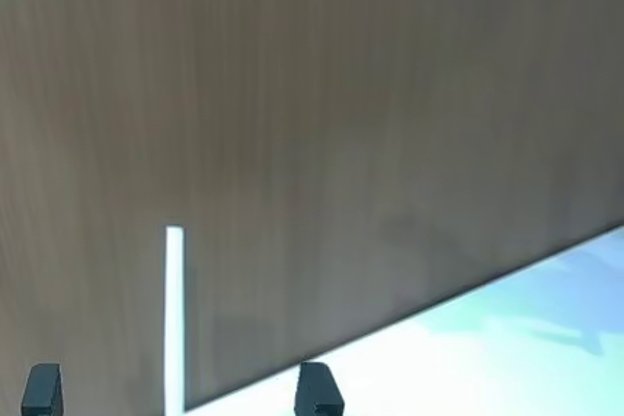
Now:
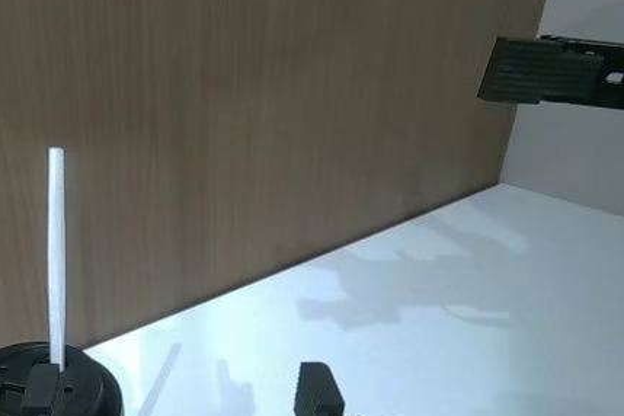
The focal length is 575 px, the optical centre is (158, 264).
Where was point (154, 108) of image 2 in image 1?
[270, 154]
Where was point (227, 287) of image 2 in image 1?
[342, 339]
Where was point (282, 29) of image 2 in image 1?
[414, 58]
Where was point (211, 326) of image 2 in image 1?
hidden
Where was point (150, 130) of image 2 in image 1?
[265, 178]
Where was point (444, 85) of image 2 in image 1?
[596, 104]
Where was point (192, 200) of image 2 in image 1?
[308, 249]
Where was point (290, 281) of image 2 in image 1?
[412, 332]
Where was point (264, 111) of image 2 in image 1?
[389, 149]
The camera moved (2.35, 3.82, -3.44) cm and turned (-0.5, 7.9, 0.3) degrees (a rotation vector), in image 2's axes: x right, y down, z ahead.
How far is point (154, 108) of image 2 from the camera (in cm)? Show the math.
Match in image 1: (270, 154)
Lens distortion: small
Corrected for the turn = (270, 154) rotated by (0.5, -7.9, -0.3) degrees = (189, 150)
Disparity in y = 150 - 108 = 42 px
Pixels from centre = 150 - 264 = -114 px
Depth = (focal length * move down - pixels from centre * move ahead) / disparity = (575 * 3.82 - (-114) * (-3.44)) / 42 = (2196.5 - 392.16) / 42 = 1804.34 / 42 = 43.0 cm
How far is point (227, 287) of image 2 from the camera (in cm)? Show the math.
Match in image 1: (342, 339)
Lens distortion: small
Corrected for the turn = (342, 339) rotated by (0.5, -7.9, -0.3) degrees = (258, 331)
Disparity in y = 331 - 287 = 44 px
Pixels from centre = 331 - 264 = 67 px
Depth = (focal length * move down - pixels from centre * move ahead) / disparity = (575 * 3.82 - 67 * (-3.44)) / 44 = (2196.5 - (-230.48)) / 44 = 2426.98 / 44 = 55.2 cm
